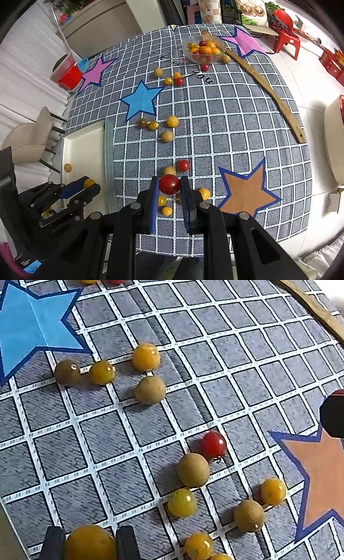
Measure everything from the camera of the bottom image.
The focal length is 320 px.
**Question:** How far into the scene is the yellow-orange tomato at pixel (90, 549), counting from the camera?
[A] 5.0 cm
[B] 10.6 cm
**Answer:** [B]

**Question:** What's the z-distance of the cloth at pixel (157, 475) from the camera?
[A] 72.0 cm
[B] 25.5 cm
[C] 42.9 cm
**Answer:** [B]

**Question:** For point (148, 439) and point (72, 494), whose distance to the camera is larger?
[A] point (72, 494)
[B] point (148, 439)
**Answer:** [B]

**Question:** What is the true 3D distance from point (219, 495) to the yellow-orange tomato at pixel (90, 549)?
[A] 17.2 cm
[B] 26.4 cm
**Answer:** [A]

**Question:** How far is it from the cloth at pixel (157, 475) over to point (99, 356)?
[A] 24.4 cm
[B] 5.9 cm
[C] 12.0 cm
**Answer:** [C]

